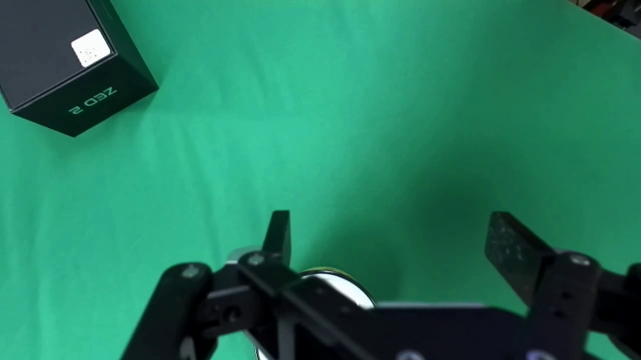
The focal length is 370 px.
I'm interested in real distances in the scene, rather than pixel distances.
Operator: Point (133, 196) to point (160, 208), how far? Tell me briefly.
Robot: Around 3.0 cm.
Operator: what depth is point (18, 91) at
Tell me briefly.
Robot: I'd estimate 30.4 cm.
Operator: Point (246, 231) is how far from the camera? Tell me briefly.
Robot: 35.9 cm, roughly.
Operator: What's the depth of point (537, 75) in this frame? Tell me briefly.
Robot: 36.8 cm or so.
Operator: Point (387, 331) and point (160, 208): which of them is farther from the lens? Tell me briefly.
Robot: Point (160, 208) is farther.
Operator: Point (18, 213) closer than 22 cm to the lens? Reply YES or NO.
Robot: NO.
